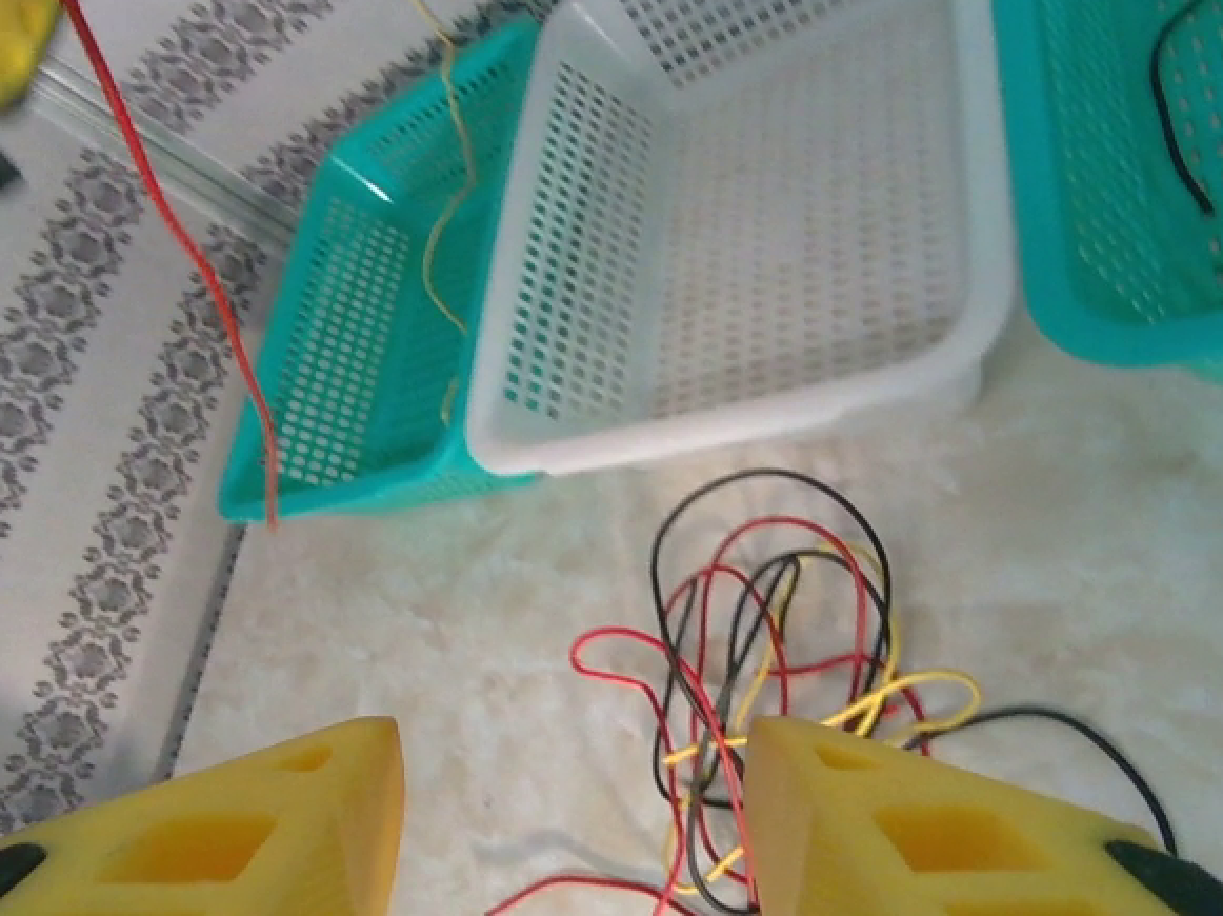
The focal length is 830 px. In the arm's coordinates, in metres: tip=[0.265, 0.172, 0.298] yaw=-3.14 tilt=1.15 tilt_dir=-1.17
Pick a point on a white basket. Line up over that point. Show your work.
White basket: at (758, 224)
Where the gripper would land: (1119, 883)
Offset right in the picture ≈ -0.077 m
Offset up in the picture ≈ 0.349 m
Picture right, in the arm's axes = (cos(yaw), sin(yaw)) = (cos(-3.14), sin(-3.14)) = (-1.000, -0.002)
Picture up, in the arm's axes = (-sin(yaw), cos(yaw)) = (0.002, -1.000)
Move = offset right * picture right + offset up * picture up = -0.077 * (-1.000, -0.002) + 0.349 * (0.002, -1.000) = (0.078, -0.349) m
Goal = tip + move = (0.265, 0.172) + (0.078, -0.349) = (0.343, -0.177) m
Length of the move = sqrt(0.078^2 + (-0.349)^2) = 0.358 m
Lined up already (within 0.02 m)? 0.358 >= 0.02, so no
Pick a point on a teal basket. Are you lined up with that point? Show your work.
Teal basket: at (1131, 272)
Where the gripper would land: (1119, 883)
Offset right in the picture ≈ 0.075 m
Offset up in the picture ≈ 0.195 m
Picture right, in the arm's axes = (cos(yaw), sin(yaw)) = (cos(-3.14), sin(-3.14)) = (-1.000, -0.002)
Picture up, in the arm's axes = (-sin(yaw), cos(yaw)) = (0.002, -1.000)
Move = offset right * picture right + offset up * picture up = 0.075 * (-1.000, -0.002) + 0.195 * (0.002, -1.000) = (-0.075, -0.195) m
Goal = tip + move = (0.265, 0.172) + (-0.075, -0.195) = (0.190, -0.023) m
Length of the move = sqrt((-0.075)^2 + (-0.195)^2) = 0.209 m
Lined up (within 0.02 m)? 0.209 >= 0.02, so no
